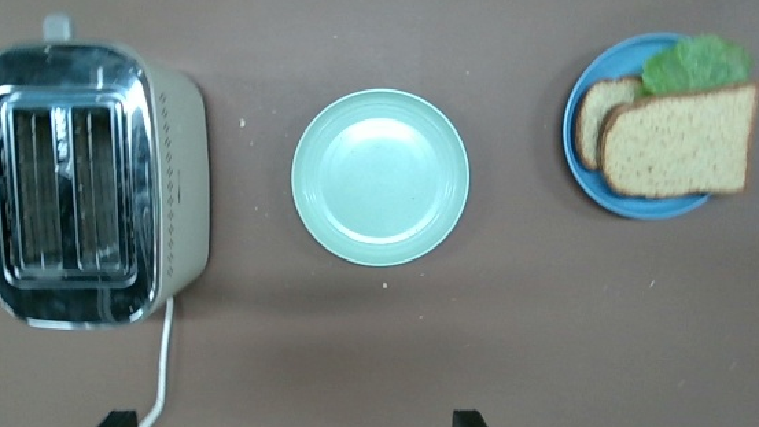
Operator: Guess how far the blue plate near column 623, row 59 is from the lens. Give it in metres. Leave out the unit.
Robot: 0.585
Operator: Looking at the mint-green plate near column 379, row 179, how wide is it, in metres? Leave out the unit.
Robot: 0.200
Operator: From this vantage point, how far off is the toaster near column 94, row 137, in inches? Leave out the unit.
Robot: 19.3
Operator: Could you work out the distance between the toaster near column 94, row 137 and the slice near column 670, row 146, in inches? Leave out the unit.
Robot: 22.8
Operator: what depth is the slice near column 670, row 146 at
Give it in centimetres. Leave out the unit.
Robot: 55.2
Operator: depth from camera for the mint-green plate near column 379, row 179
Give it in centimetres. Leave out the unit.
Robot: 61.8
